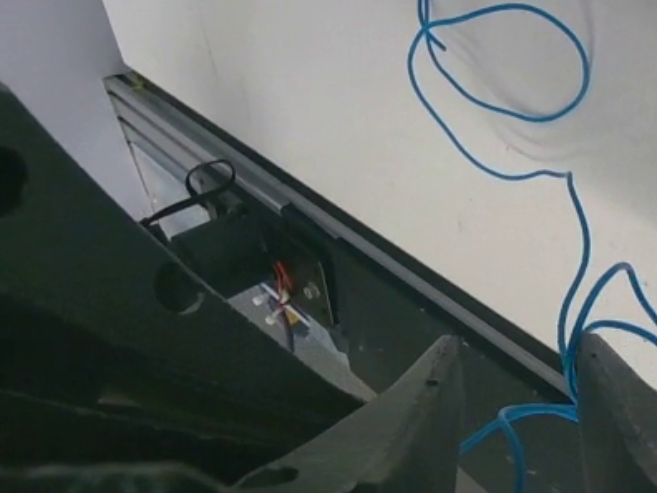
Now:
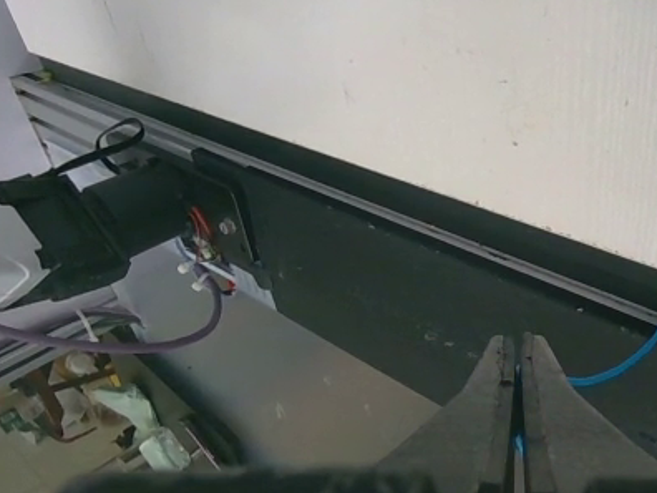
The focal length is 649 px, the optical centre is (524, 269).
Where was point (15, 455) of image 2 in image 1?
hidden
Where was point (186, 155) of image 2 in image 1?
[276, 209]
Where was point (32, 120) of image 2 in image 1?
[120, 119]
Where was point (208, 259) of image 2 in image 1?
[284, 301]
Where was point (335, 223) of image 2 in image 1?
[426, 325]
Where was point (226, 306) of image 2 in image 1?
[299, 346]
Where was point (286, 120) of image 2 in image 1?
[387, 219]
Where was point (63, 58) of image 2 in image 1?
[155, 79]
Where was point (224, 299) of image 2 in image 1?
[297, 339]
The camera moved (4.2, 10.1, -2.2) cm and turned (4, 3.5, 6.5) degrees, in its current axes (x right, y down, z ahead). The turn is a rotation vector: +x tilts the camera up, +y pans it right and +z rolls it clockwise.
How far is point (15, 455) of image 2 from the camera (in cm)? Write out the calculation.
Same point in image 1: hidden, so can't triangulate
Depth by eye ≈ 245.0 cm
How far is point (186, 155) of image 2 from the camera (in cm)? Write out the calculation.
Same point in image 1: (276, 209)
Lens distortion: small
With the camera's turn undone = (276, 209) rotated by (-4, -3.5, -6.5) degrees = (227, 285)
Parallax in y = 285 - 155 = 130 px
Pixels from centre = 285 - 269 = 16 px
Depth = (focal length × move down - pixels from centre × move ahead) / parallax = (649 × 10.1 - 16 × (-2.2)) / 130 = (6554.9 - (-35.2)) / 130 = 6590.1 / 130 = 50.7 cm
